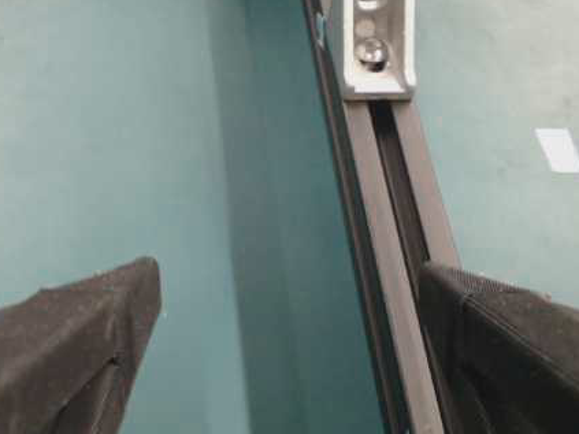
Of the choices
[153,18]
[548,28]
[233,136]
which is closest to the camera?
[233,136]

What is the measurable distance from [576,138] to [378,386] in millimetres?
129

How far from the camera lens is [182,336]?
0.214 meters

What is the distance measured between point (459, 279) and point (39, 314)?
0.224ft

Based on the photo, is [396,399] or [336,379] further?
[336,379]

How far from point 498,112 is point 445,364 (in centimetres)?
14.5

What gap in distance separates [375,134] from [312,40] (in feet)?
0.162

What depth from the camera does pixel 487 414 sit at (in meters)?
0.136

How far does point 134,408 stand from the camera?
20.1cm

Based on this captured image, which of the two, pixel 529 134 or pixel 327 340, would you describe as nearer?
pixel 327 340

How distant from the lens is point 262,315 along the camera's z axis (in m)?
0.221

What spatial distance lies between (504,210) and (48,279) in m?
0.130

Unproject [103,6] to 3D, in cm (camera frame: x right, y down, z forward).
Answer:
(-6.1, -6.9, 28.5)

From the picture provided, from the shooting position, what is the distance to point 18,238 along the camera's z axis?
22.5 cm

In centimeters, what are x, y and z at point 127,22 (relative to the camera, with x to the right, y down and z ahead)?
(-5.2, -6.3, 28.2)

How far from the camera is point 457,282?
146 millimetres

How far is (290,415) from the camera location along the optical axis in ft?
0.672

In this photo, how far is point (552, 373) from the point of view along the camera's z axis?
0.103 m

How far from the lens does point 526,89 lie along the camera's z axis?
0.947ft

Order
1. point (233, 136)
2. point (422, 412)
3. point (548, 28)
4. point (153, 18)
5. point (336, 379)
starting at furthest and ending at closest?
1. point (548, 28)
2. point (153, 18)
3. point (233, 136)
4. point (336, 379)
5. point (422, 412)

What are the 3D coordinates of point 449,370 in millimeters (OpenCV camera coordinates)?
(28, 27, 152)

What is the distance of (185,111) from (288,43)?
0.047 metres
